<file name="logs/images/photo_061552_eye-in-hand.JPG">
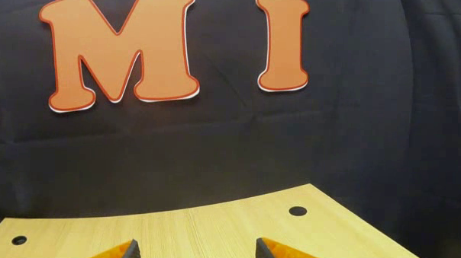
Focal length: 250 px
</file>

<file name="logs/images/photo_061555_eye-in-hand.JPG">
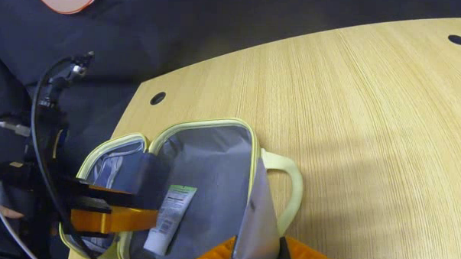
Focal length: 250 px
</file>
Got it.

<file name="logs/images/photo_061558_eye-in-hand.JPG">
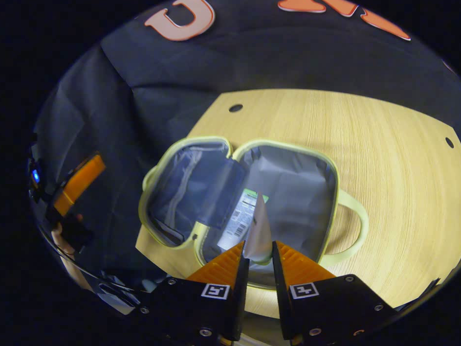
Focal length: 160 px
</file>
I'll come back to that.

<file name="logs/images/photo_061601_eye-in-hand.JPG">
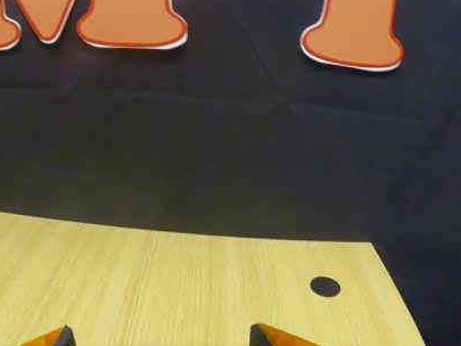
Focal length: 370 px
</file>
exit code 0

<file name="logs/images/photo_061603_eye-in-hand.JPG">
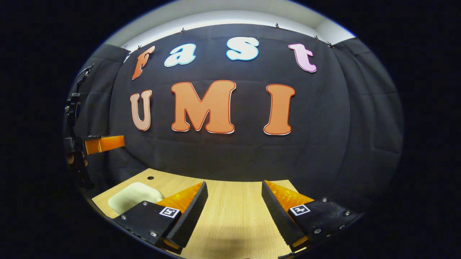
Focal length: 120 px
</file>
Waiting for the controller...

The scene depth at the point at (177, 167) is 0.701 m.
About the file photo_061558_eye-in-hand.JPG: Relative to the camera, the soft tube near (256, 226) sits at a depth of 0.121 m.
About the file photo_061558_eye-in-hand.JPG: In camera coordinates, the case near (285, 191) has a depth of 0.310 m.
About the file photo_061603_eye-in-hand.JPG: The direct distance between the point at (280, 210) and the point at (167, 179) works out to 0.814 m.
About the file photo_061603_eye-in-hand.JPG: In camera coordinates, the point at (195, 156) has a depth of 0.657 m.
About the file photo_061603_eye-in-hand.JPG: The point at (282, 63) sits 0.480 m from the camera.
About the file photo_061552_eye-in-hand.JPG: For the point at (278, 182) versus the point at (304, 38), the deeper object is the point at (278, 182).
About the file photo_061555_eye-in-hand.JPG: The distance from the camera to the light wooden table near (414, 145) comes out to 0.308 m.
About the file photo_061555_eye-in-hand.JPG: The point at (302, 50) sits 0.589 m from the camera.
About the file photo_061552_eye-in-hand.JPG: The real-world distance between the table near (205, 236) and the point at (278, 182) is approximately 0.312 m.
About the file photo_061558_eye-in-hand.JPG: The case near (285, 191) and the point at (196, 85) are 0.657 m apart.
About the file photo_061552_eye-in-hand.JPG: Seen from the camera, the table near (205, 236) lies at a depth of 0.564 m.
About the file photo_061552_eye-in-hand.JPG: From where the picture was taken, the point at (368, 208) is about 0.838 m away.
